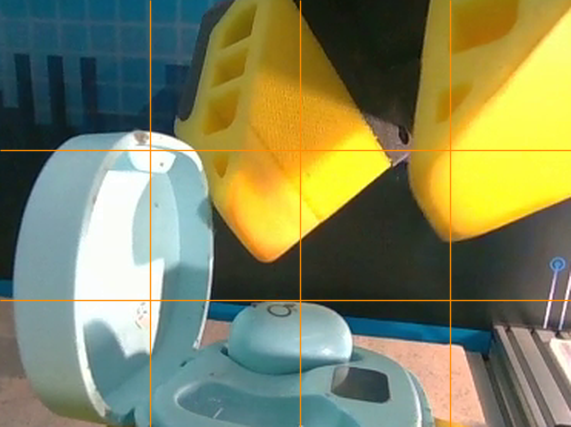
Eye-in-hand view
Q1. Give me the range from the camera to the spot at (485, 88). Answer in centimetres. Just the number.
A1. 8.5

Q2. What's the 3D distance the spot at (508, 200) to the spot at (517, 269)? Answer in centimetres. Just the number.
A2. 68.8

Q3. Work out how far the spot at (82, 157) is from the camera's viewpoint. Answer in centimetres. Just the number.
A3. 7.9

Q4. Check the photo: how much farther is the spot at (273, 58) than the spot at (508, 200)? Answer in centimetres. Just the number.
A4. 4.1

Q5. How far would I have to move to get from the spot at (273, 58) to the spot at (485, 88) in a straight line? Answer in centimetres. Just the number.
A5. 5.9

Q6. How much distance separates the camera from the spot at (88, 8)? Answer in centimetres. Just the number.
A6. 71.5

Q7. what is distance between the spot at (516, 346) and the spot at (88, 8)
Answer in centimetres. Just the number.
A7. 64.3

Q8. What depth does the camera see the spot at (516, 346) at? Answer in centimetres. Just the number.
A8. 69.8

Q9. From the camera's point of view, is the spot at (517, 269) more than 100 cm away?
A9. No.

